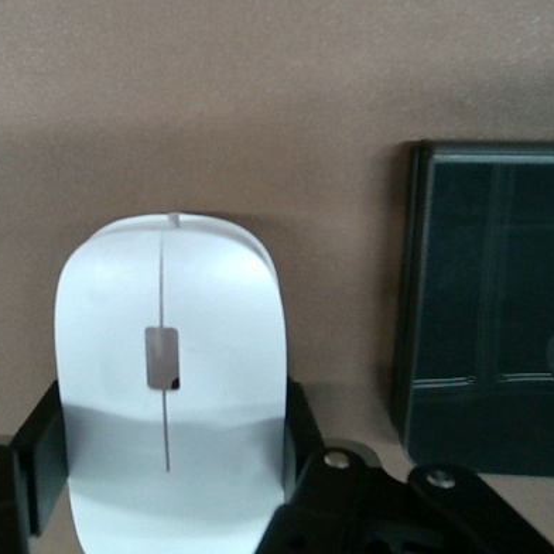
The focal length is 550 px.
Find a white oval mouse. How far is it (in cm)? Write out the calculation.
Position in the image: (173, 362)
Endpoints: (60, 383), (284, 383)
Size in the image = 284 - 60 = 224 px
Actual size ≈ 5.8 cm
Depth = focal length · actual size / size in the image = 550 · 5.8 / 224 = 14.2 cm
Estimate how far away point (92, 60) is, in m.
0.136
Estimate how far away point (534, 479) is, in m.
0.150
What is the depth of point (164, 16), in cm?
13.2
